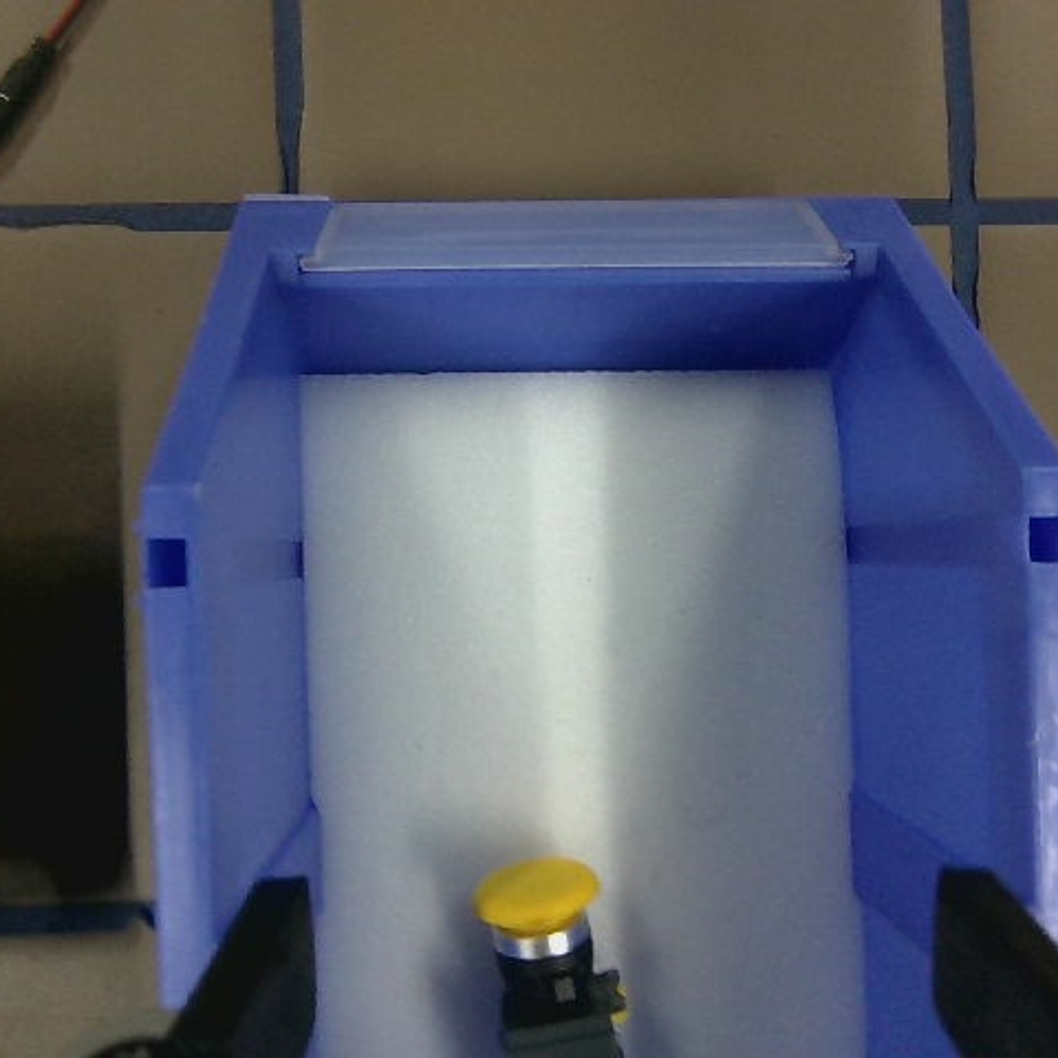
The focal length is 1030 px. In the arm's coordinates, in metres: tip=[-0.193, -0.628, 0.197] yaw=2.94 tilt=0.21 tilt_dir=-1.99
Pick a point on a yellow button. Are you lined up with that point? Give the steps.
Yellow button: pixel (534, 898)
Where the gripper would land: (559, 757)
Offset right in the picture ≈ -0.010 m
Offset up in the picture ≈ -0.038 m
Picture right, in the arm's axes = (cos(yaw), sin(yaw)) = (cos(2.94), sin(2.94)) = (-0.980, 0.200)
Picture up, in the arm's axes = (-sin(yaw), cos(yaw)) = (-0.200, -0.980)
Move = offset right * picture right + offset up * picture up = -0.010 * (-0.980, 0.200) + (-0.038) * (-0.200, -0.980) = (0.017, 0.035) m
Goal = tip + move = (-0.193, -0.628) + (0.017, 0.035) = (-0.176, -0.593) m
Distance to move = sqrt(0.017^2 + 0.035^2) = 0.039 m
Lined up (within 0.02 m)? 0.039 >= 0.02, so no
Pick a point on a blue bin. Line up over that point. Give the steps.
Blue bin: pixel (754, 285)
Where the gripper would land: (559, 757)
Offset right in the picture ≈ 0.058 m
Offset up in the picture ≈ 0.139 m
Picture right, in the arm's axes = (cos(yaw), sin(yaw)) = (cos(2.94), sin(2.94)) = (-0.980, 0.200)
Picture up, in the arm's axes = (-sin(yaw), cos(yaw)) = (-0.200, -0.980)
Move = offset right * picture right + offset up * picture up = 0.058 * (-0.980, 0.200) + 0.139 * (-0.200, -0.980) = (-0.085, -0.125) m
Goal = tip + move = (-0.193, -0.628) + (-0.085, -0.125) = (-0.278, -0.753) m
Distance to move = sqrt((-0.085)^2 + (-0.125)^2) = 0.151 m
Lined up to begin with (within 0.02 m)? 0.151 >= 0.02, so no
